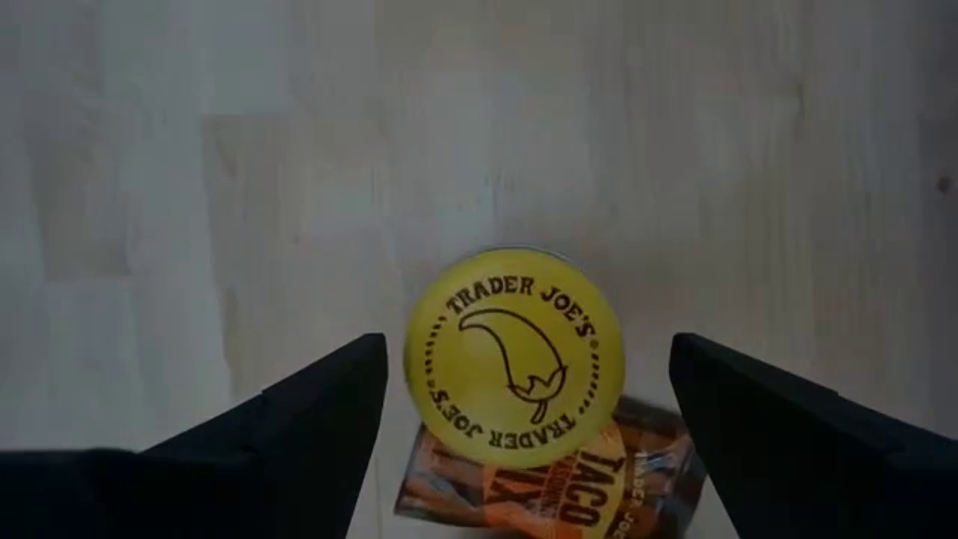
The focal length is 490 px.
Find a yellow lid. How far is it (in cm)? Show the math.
Pixel: (514, 336)
Edge pixels: (404, 357), (621, 357)
Size in the image = 621 − 404 = 217 px
Real size ≈ 4.7 cm
Distance = focal length × real size / size in the image = 490 × 4.7 / 217 = 10.6 cm
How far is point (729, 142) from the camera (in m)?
0.199
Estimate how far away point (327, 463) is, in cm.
7.5
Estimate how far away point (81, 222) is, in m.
0.227
